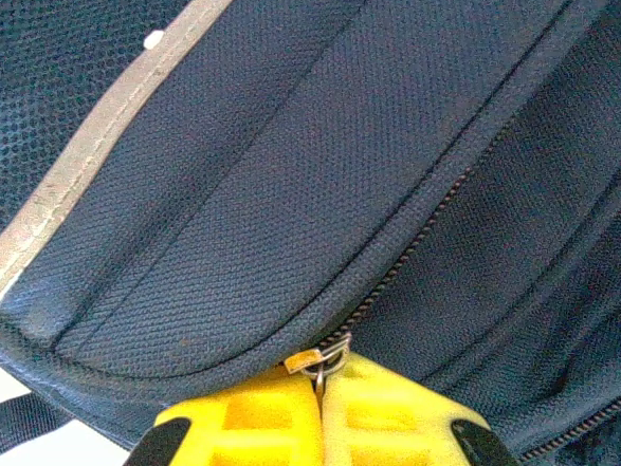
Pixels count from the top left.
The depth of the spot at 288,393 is 7.3 cm.
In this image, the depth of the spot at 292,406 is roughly 6.9 cm.
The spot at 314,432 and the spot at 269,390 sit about 1.5 cm from each other.
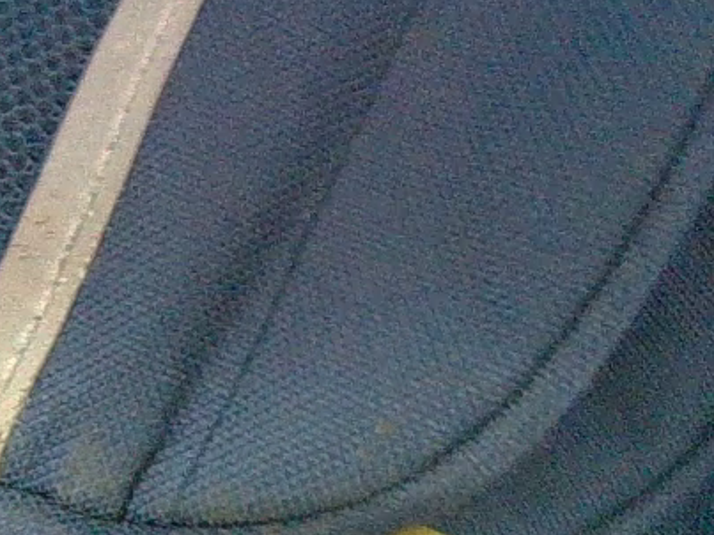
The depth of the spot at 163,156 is 6.9 cm.
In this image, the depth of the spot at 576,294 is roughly 7.2 cm.
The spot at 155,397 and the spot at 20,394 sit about 1.3 cm from each other.
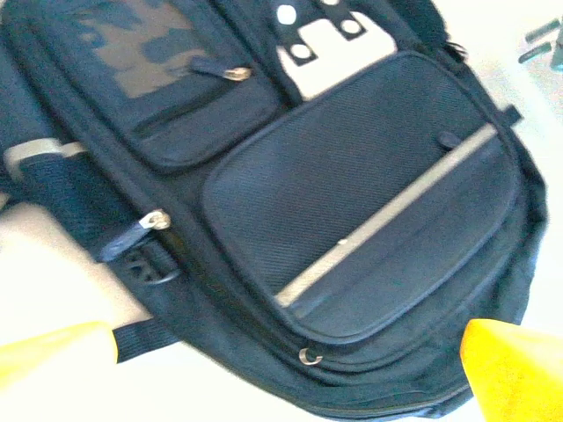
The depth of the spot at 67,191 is 20.9 cm.
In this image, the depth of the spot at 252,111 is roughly 26.3 cm.
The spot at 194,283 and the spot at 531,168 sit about 27.8 cm from each other.
